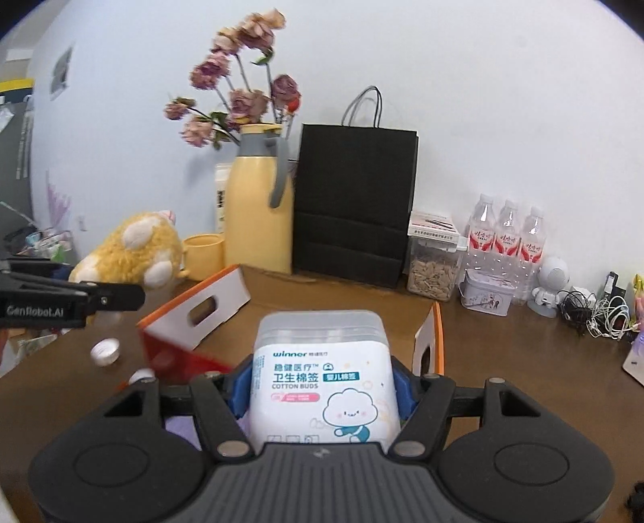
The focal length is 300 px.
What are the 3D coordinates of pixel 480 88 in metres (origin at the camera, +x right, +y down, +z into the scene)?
(0.346, -0.445, 0.479)

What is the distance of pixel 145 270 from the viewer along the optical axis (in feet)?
0.566

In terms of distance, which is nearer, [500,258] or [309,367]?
[309,367]

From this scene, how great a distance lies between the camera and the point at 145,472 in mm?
42

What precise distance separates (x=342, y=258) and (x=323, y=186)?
159mm

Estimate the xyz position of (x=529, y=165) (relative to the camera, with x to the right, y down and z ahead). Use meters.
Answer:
(0.457, -0.276, 0.506)

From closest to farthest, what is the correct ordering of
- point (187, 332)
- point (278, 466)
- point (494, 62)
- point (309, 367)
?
point (278, 466)
point (309, 367)
point (187, 332)
point (494, 62)

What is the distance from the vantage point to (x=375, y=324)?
0.115m

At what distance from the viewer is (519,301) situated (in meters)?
0.579

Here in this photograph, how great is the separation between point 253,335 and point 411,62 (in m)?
0.660

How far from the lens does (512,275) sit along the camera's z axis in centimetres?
56.3

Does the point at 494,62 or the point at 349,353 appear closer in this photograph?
the point at 349,353

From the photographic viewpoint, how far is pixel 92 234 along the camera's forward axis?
1185 mm

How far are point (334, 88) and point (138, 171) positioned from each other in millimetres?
798

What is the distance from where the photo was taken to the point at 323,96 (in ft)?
2.015

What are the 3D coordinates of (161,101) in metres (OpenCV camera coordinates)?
(-0.564, -0.656, 0.775)

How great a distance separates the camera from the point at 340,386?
0.094 meters

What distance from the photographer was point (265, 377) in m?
0.098

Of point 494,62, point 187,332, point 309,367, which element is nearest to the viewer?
point 309,367

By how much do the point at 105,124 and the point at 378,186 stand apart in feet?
4.106

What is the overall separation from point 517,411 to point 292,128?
75.2cm

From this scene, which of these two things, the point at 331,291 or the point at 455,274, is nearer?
the point at 331,291

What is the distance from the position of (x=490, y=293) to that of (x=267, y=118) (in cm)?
57.6
